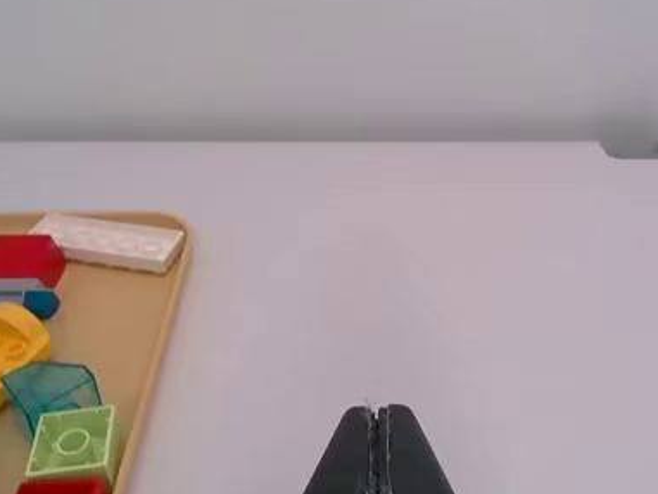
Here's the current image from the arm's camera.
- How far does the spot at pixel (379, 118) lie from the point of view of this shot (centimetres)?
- around 58.0 cm
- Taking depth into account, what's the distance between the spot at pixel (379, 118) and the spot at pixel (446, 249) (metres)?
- around 0.184 m
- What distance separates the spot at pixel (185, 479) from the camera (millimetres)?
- around 309 mm
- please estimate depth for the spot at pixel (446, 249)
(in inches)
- around 17.3 in
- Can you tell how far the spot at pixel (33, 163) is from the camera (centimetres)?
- around 53.6 cm
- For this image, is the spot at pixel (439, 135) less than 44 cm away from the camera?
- no
